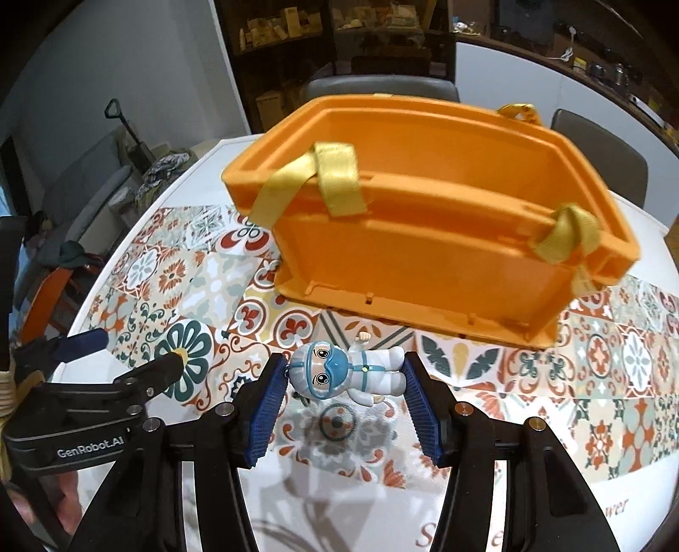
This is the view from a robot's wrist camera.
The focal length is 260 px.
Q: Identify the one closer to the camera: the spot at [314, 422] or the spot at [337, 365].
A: spot at [337, 365]
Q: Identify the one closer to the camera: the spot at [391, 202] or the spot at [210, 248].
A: spot at [391, 202]
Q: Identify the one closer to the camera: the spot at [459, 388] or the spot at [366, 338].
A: spot at [459, 388]
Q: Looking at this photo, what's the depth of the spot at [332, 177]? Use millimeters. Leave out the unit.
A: 123
